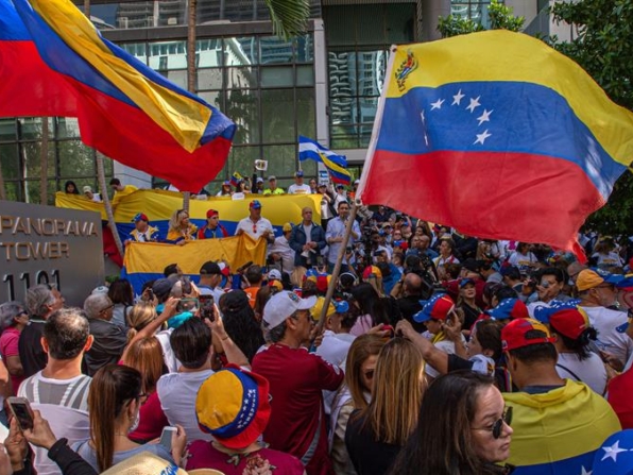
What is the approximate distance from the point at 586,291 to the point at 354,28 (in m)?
28.6

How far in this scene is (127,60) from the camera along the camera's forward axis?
6764 mm

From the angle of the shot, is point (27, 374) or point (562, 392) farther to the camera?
point (27, 374)

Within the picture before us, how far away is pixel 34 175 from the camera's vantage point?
24.3 m

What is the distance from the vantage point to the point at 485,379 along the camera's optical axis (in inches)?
98.3

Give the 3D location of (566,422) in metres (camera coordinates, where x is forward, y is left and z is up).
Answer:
(2.90, -1.11, -0.82)

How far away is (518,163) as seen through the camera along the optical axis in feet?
15.0

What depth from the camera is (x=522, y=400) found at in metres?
2.97

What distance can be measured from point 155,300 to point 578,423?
491cm

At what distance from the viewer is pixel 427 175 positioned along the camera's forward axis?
496cm

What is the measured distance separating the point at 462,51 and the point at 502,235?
1.53 metres

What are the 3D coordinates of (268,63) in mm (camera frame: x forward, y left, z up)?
(23553, 1693, 6137)

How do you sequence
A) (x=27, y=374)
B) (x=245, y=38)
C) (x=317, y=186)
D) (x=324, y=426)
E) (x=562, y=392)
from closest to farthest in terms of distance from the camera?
(x=562, y=392), (x=324, y=426), (x=27, y=374), (x=317, y=186), (x=245, y=38)

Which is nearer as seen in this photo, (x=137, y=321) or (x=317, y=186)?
(x=137, y=321)

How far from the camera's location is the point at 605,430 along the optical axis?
291 cm

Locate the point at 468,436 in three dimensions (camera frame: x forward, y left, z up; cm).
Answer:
(236, -55, -71)

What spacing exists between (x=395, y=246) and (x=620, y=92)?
30.0ft

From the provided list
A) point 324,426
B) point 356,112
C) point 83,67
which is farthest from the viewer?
point 356,112

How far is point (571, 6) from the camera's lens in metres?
7.39

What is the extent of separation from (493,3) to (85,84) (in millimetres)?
8869

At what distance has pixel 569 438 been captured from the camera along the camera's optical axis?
287cm

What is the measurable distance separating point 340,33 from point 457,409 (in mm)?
32438
